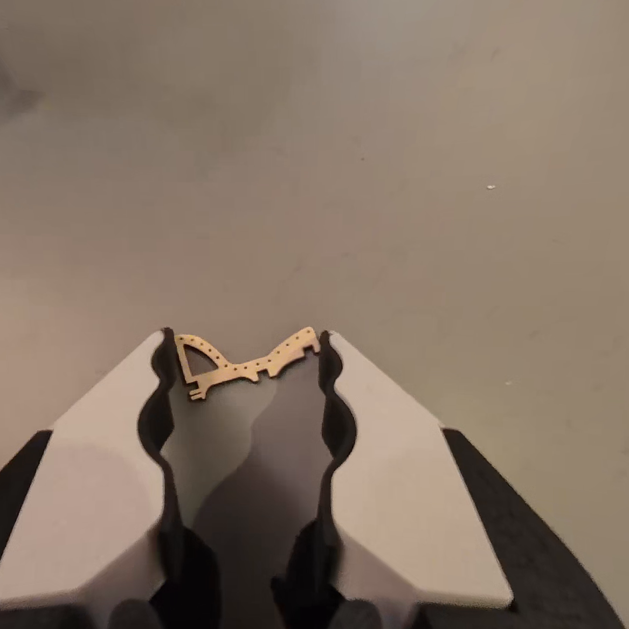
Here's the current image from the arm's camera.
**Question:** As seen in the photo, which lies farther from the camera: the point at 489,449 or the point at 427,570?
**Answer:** point at 489,449

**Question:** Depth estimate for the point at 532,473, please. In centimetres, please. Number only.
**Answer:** 14.9

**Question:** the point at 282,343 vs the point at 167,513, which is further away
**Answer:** point at 282,343

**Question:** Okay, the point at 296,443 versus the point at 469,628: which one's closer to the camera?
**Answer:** point at 469,628

